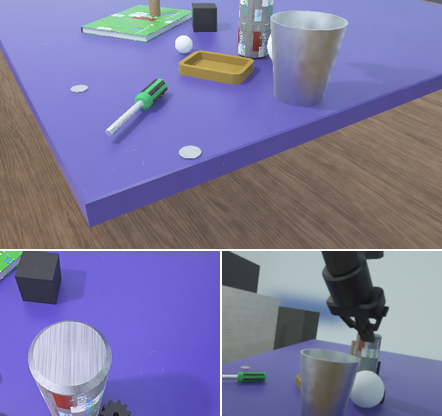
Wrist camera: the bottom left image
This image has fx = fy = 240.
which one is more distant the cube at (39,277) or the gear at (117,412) It's the cube.
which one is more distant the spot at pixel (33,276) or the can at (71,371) It's the spot at pixel (33,276).
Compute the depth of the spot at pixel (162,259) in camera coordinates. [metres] I'd estimate 0.399 metres.
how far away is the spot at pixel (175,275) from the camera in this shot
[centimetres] About 38.3 centimetres.
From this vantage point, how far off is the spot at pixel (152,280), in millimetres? 374 millimetres.
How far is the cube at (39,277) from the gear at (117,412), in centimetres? Roughly 18.3 centimetres.
